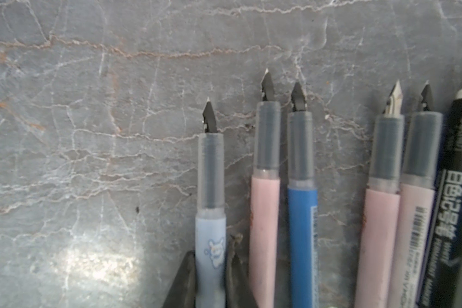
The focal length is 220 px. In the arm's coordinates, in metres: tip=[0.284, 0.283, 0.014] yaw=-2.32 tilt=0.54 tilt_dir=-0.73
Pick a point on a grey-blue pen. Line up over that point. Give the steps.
Grey-blue pen: at (211, 244)
Spot straight below the gripper: (206, 264)
Gap right in the picture ≈ 0.002 m
Gap up in the picture ≈ 0.011 m
Picture right, in the arm's axes = (cos(yaw), sin(yaw)) = (cos(-2.32), sin(-2.32)) = (-0.681, -0.732)
Picture up, in the arm's axes = (-sin(yaw), cos(yaw)) = (0.732, -0.681)
Move = gap right × picture right + gap up × picture up = 0.002 × (-0.681, -0.732) + 0.011 × (0.732, -0.681) = (0.007, -0.009) m
Target = tip + move = (0.284, 0.283) + (0.007, -0.009) = (0.291, 0.274) m
Length of the move = √(0.007² + (-0.009)²) = 0.011 m
Lined up to begin with (within 0.02 m)? 0.011 < 0.02, so yes
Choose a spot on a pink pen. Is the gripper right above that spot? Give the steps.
Pink pen: at (265, 180)
Spot straight below the gripper: (206, 264)
Gap right in the picture ≈ 0.024 m
Gap up in the picture ≈ 0.033 m
Picture right, in the arm's axes = (cos(yaw), sin(yaw)) = (cos(-2.32), sin(-2.32)) = (-0.681, -0.732)
Picture up, in the arm's axes = (-sin(yaw), cos(yaw)) = (0.732, -0.681)
Move = gap right × picture right + gap up × picture up = 0.024 × (-0.681, -0.732) + 0.033 × (0.732, -0.681) = (0.008, -0.040) m
Target = tip + move = (0.284, 0.283) + (0.008, -0.040) = (0.292, 0.243) m
Length of the move = √(0.008² + (-0.040)²) = 0.041 m
Lined up (within 0.02 m)? 0.041 ≥ 0.02, so no
